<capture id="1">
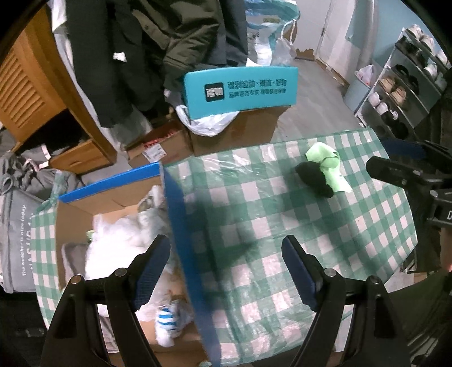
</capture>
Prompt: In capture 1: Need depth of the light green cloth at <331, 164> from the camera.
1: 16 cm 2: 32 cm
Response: 2: 32 cm

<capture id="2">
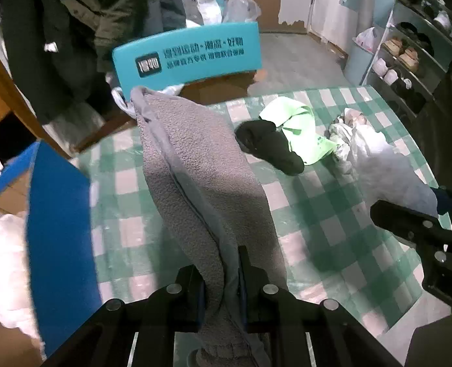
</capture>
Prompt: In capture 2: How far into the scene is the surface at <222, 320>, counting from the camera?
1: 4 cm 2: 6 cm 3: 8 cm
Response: 3: 8 cm

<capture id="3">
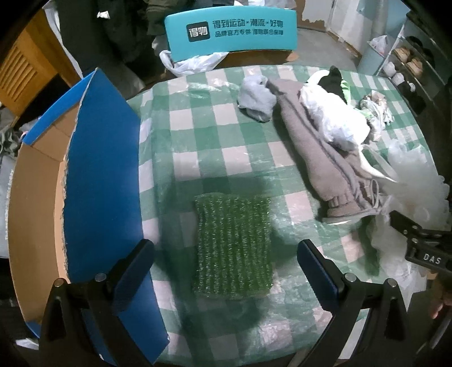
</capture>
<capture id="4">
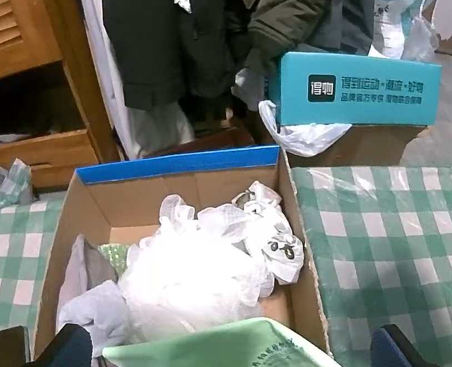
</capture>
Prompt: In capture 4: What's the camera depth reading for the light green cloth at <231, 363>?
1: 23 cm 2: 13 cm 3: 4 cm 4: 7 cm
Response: 1: 23 cm

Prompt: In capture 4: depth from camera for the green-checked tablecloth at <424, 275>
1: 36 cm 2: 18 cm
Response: 1: 36 cm

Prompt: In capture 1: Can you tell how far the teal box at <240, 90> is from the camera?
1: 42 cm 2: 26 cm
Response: 1: 42 cm

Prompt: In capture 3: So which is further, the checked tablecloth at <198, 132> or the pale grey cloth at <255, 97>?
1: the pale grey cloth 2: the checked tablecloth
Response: 2: the checked tablecloth

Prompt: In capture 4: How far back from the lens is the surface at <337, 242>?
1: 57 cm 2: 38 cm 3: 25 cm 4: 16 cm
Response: 2: 38 cm

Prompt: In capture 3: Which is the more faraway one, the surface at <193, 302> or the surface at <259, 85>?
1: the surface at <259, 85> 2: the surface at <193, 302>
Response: 1: the surface at <259, 85>

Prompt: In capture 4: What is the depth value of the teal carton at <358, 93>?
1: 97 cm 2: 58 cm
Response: 2: 58 cm

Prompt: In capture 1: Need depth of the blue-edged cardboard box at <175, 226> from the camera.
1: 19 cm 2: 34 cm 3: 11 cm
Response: 1: 19 cm

